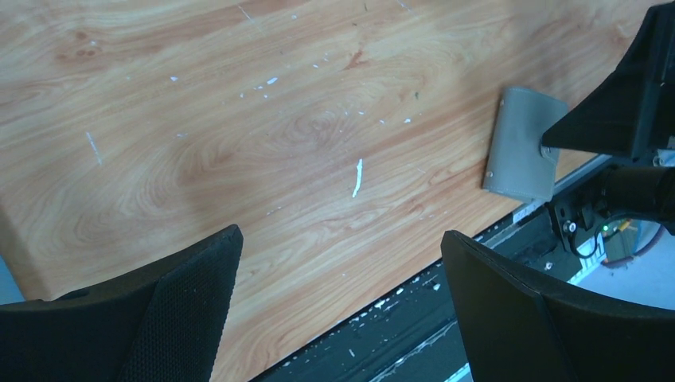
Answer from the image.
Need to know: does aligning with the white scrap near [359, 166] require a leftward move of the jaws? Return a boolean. False
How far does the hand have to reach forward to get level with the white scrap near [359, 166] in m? 0.132
